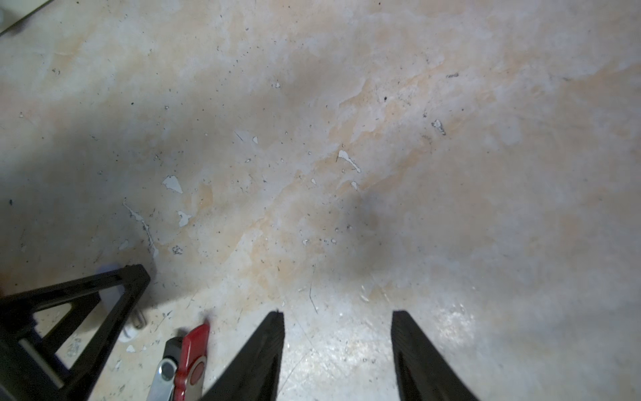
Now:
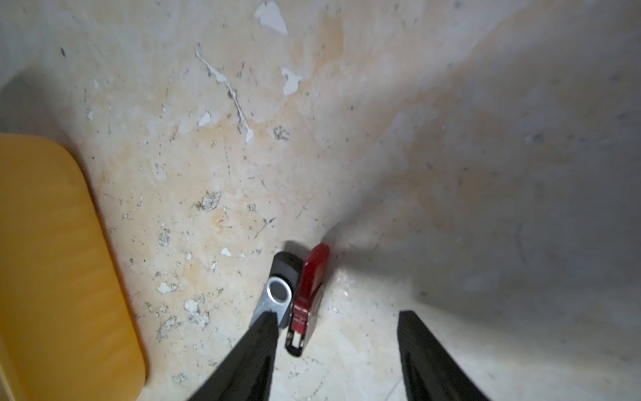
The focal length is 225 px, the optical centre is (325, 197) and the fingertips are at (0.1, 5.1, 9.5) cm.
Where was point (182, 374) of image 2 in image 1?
out of view
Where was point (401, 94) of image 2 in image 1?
[244, 223]
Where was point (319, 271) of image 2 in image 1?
[196, 345]
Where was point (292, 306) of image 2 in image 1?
[175, 381]
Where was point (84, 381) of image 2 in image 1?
out of view
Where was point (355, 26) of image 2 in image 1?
[218, 189]
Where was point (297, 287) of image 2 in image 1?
[179, 362]
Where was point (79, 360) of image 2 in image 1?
out of view
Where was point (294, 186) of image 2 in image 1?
[185, 285]
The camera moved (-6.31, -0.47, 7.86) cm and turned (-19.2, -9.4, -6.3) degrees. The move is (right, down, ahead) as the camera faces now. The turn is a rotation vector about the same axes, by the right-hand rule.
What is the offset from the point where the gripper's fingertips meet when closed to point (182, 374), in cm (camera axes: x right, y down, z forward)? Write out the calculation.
Same point in image 1: out of view, so can't triangulate
Estimated depth ≈ 18.0 cm
Right of the camera ≈ -11.6 cm
Down from the camera ≈ 13.2 cm
From the fingertips = (right, down, depth) − fingertips = (-11.6, 13.2, 18.0) − (0.1, 5.1, 9.5) = (-11.7, 8.1, 8.5) cm
If I closed now, would that point be between the fingertips? no
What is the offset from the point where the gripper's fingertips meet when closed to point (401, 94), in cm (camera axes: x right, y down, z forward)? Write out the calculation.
Same point in image 1: (244, 223)
Lens distortion: small
With the camera's turn undone = (244, 223) rotated by (19.2, 9.4, 6.3) degrees = (284, 140)
Disparity in x = 284 − 401 = -117 px
Pixels from centre = 284 − 325 = -41 px
Depth = (focal length × move right − pixels from centre × move ahead) ÷ disparity = (225 × (-6.31) − (-41) × 7.86) ÷ (-117) = (-1419.75 − (-322.26)) ÷ (-117) = -1097.49 ÷ (-117) = 9.4 cm
Right of the camera ≈ 3.1 cm
Down from the camera ≈ -4.0 cm
From the fingertips = (right, down, depth) − fingertips = (3.1, -4.0, 9.4) − (0.1, 5.1, 9.5) = (3.0, -9.1, -0.1) cm
If I closed now, would that point be between the fingertips? no
